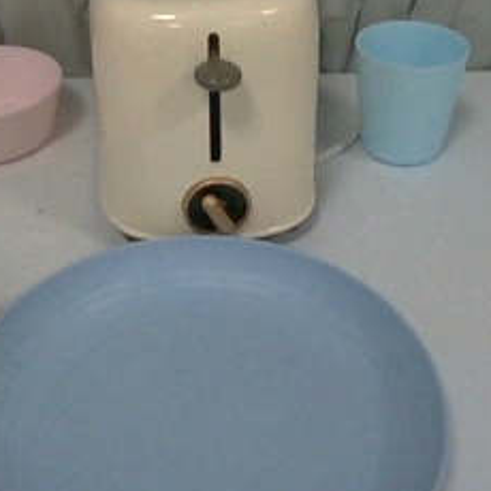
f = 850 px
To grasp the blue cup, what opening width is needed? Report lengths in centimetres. 7
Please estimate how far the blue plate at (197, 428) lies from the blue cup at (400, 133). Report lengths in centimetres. 27
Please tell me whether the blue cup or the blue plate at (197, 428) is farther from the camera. blue cup
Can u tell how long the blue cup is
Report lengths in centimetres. 10
